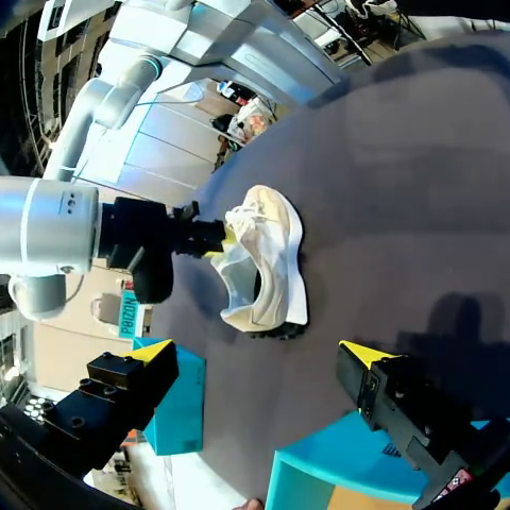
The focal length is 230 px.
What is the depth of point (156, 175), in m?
2.181
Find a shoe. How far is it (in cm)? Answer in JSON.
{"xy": [265, 225], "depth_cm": 34.0}
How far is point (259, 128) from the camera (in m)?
2.052
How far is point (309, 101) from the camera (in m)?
0.449
